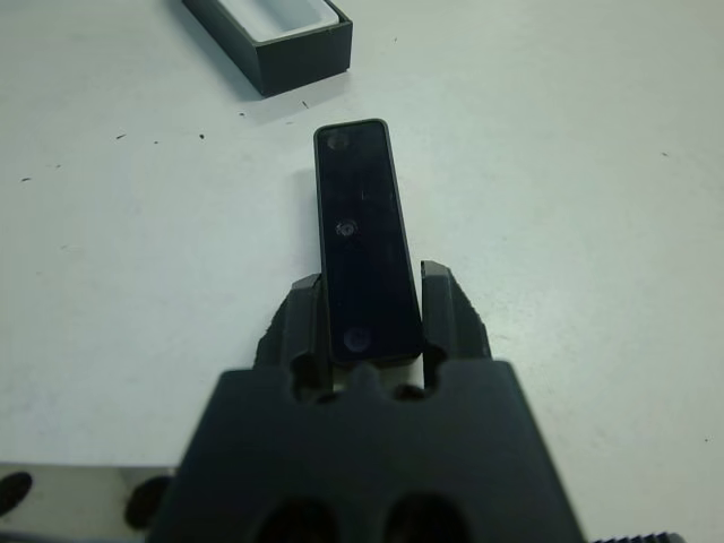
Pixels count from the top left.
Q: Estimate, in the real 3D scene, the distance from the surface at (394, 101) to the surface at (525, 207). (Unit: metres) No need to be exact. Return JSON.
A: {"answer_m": 0.08}
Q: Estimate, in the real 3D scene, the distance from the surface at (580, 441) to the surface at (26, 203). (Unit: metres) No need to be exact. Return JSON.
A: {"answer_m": 0.20}
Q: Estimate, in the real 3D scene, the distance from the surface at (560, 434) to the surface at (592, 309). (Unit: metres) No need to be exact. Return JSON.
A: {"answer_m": 0.05}
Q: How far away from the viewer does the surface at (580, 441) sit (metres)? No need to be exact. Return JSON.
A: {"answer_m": 0.10}
